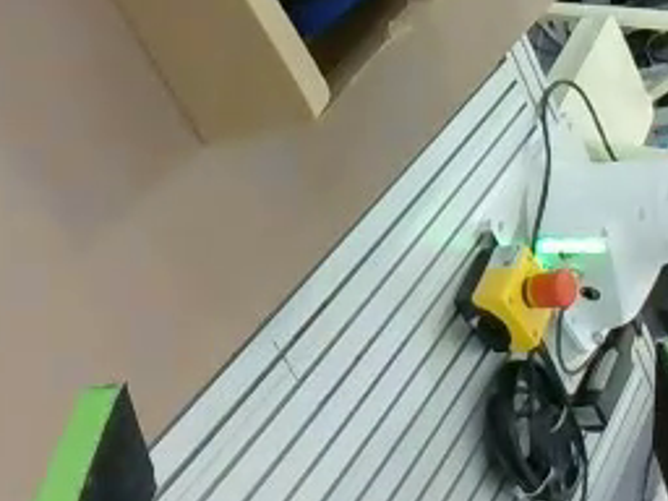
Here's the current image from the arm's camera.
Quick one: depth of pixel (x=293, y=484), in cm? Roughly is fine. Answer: Its depth is about 74 centimetres.
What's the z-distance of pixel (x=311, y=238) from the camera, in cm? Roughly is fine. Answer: 57 centimetres, roughly.
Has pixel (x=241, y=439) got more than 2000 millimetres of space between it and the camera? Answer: No
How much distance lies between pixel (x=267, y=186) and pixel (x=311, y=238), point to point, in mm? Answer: roughly 47 millimetres
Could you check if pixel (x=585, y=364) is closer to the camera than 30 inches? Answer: No
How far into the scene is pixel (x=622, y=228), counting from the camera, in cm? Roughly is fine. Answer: Depth: 95 centimetres.
